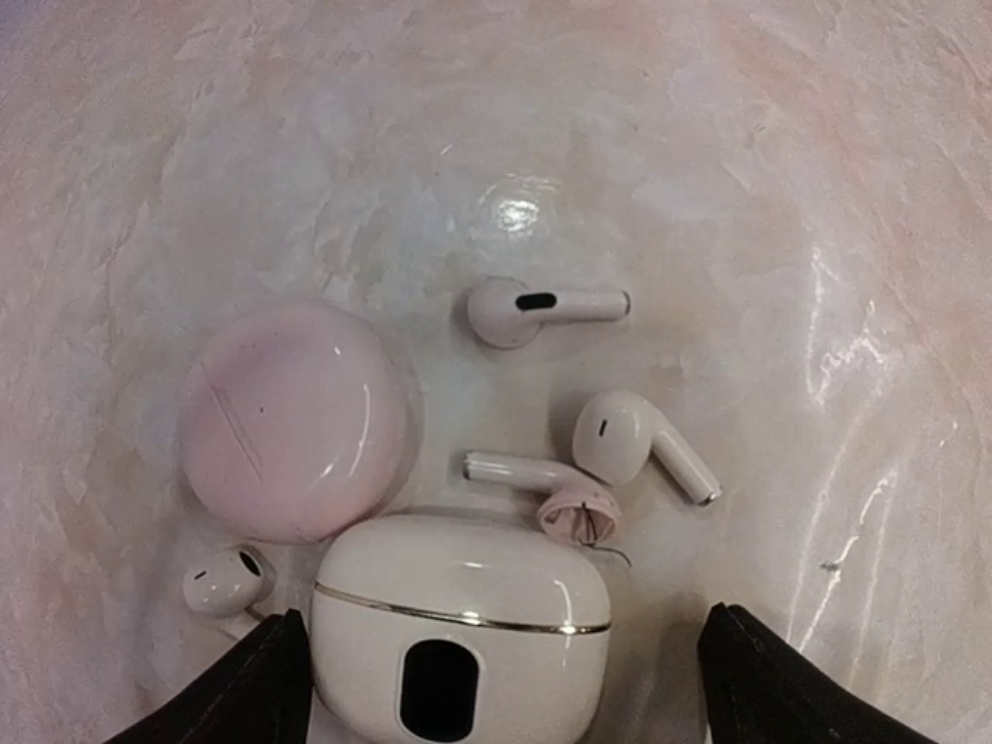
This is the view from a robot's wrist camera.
**In a top-bottom mirrored copy of this photo, which side shows the tiny white earbud at x=236, y=577, left or right?**
Left.

**On which side of the tiny white earbud at x=236, y=577, left or right as the camera sees it, should a brace go so it doesn't tip when the gripper pulls it sideways?**
Right.

